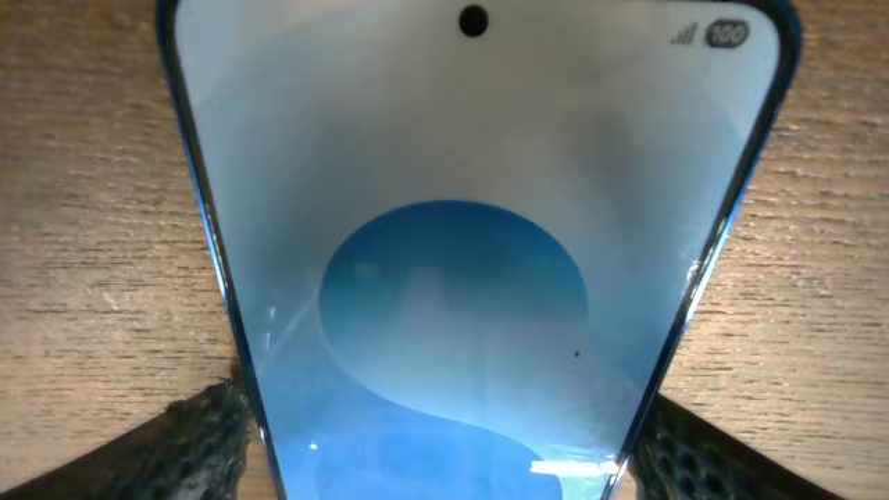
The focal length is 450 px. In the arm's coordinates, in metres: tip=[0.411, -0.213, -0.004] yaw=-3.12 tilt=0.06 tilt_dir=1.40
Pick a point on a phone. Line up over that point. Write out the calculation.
Phone: at (474, 160)
Going straight down, the gripper lands at: (440, 410)
Gap right in the image ≈ 0.004 m
Gap up in the image ≈ 0.056 m
Image right, in the arm's axes = (cos(yaw), sin(yaw)) = (cos(-3.12), sin(-3.12)) = (-1.000, -0.022)
Image up, in the arm's axes = (-sin(yaw), cos(yaw)) = (0.022, -1.000)
Move = gap right · image right + gap up · image up = 0.004 · (-1.000, -0.022) + 0.056 · (0.022, -1.000) = (-0.003, -0.056) m
Goal = tip + move = (0.411, -0.213) + (-0.003, -0.056) = (0.408, -0.269) m
Length of the move = √((-0.003)² + (-0.056)²) = 0.056 m
Lined up before the move (within 0.02 m)? 0.056 ≥ 0.02, so no
